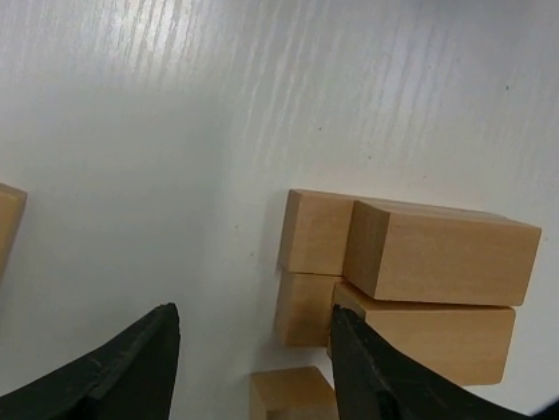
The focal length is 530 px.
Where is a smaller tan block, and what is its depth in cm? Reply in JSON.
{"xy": [302, 315], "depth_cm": 16.6}
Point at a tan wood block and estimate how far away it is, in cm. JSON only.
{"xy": [409, 252], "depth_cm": 14.3}
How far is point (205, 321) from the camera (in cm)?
17.2
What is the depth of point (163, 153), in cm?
15.5
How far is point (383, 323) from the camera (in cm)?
14.6
